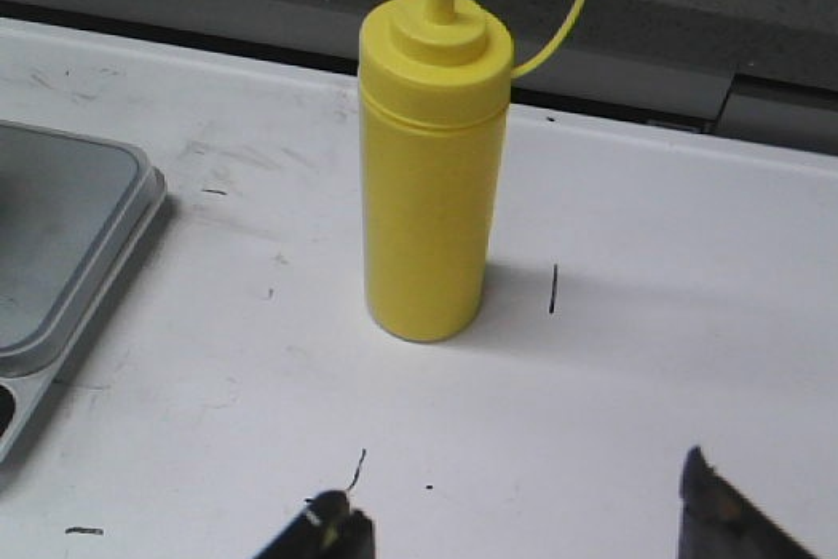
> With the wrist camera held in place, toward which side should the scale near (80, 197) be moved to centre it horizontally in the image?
right
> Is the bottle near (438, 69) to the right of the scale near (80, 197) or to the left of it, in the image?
right
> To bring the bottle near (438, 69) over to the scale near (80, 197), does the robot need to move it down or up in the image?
down
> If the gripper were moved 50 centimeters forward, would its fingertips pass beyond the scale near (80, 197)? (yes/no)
Yes
